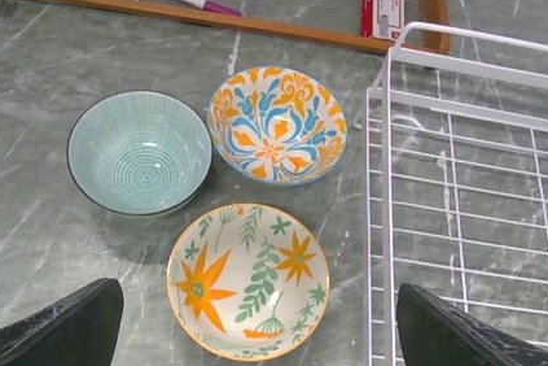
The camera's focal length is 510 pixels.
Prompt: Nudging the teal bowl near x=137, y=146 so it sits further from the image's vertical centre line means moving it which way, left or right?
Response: left

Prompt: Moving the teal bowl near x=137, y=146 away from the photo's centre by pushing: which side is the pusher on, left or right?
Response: right

